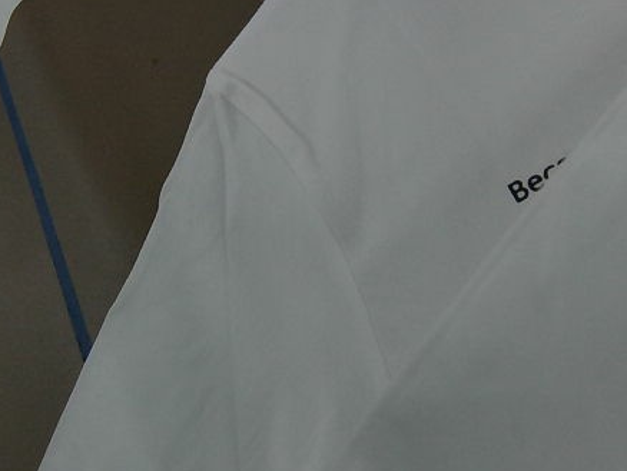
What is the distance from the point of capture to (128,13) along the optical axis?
40.4cm

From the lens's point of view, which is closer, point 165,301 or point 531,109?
point 531,109

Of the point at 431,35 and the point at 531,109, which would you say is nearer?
the point at 531,109

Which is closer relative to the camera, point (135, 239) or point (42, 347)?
point (135, 239)

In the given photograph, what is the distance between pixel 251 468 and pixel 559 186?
0.188 metres

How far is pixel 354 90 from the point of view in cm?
31.5

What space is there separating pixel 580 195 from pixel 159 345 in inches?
8.78

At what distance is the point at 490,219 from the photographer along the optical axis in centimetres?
27.4

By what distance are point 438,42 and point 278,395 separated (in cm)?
17.7

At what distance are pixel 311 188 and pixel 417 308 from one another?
78mm

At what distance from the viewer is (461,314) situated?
21.6cm

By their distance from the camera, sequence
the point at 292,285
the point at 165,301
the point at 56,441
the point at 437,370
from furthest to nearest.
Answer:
the point at 56,441, the point at 165,301, the point at 292,285, the point at 437,370

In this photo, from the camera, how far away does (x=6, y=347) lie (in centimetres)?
41.6

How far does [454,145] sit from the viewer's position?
0.287m

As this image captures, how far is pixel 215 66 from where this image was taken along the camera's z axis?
0.361 m

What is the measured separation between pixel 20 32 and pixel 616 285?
0.419 m

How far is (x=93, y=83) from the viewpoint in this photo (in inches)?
16.19

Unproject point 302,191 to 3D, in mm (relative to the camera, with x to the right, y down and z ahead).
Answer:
(-5, -22, 321)

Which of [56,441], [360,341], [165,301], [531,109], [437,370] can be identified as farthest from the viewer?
[56,441]

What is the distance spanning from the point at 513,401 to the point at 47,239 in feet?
1.004

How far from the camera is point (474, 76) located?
0.940 feet

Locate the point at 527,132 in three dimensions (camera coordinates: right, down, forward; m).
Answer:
(0.086, -0.041, 0.272)

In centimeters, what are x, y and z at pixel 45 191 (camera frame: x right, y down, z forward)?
(-17.4, -2.9, 41.9)
